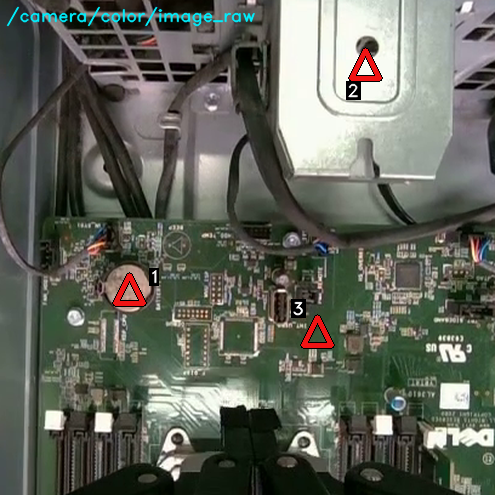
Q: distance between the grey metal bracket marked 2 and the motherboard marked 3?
12 centimetres
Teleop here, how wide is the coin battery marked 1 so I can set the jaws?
2 centimetres
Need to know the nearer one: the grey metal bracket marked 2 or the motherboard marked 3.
the grey metal bracket
